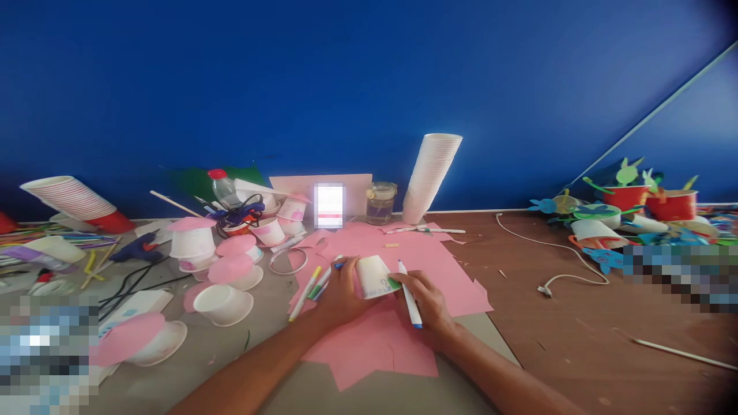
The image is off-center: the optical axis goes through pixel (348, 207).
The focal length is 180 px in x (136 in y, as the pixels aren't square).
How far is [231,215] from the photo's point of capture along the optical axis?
1.295 feet

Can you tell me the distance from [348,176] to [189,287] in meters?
0.465

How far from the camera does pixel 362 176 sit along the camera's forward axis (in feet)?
1.532

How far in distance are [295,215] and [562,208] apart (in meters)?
0.758

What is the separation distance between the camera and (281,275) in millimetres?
391

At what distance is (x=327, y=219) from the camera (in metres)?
0.490

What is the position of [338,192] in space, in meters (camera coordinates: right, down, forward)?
(-0.027, -0.053, 0.484)

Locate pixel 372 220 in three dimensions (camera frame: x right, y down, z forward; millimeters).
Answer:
(71, 50, 530)

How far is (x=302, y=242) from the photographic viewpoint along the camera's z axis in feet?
1.502

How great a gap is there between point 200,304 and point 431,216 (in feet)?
1.889

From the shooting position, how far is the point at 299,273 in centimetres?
39.3

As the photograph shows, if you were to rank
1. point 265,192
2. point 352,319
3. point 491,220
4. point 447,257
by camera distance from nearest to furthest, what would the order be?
point 352,319 → point 447,257 → point 265,192 → point 491,220

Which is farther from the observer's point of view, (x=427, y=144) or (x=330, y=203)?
(x=330, y=203)

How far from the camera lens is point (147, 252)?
0.444 meters

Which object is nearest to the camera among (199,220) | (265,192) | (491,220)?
(199,220)

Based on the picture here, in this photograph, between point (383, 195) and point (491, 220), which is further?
point (491, 220)

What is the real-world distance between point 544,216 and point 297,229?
0.725m

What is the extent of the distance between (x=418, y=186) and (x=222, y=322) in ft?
1.615

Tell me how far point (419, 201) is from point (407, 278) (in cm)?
25.2

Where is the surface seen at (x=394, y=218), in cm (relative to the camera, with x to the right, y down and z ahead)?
(14.0, 4.5, 56.0)

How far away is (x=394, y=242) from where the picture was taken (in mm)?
454

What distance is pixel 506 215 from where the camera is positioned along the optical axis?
21.91 inches

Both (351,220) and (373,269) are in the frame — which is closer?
(373,269)
